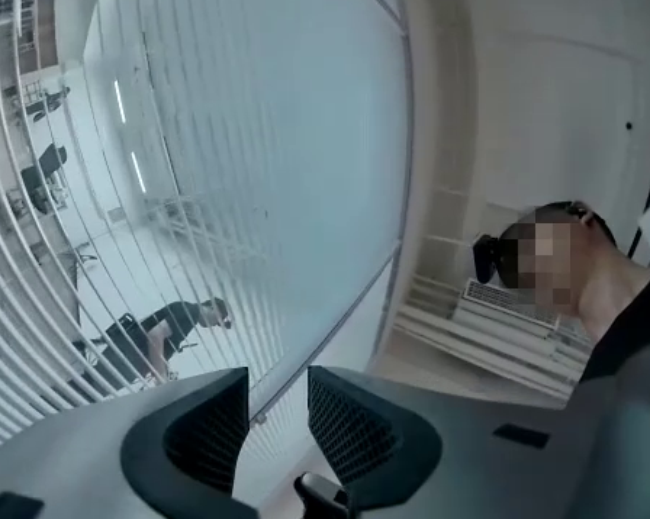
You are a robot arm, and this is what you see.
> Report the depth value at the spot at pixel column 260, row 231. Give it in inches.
14.2
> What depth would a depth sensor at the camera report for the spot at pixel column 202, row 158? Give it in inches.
9.2
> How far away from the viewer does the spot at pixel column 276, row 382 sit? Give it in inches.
20.7
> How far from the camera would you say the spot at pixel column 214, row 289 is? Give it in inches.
12.0
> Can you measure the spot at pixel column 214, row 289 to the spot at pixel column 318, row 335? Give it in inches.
16.9
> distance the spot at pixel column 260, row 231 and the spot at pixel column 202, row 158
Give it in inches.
6.2
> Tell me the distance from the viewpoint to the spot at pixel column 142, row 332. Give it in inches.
8.5
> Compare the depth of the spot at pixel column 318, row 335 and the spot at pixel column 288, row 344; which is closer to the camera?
spot at pixel column 288, row 344
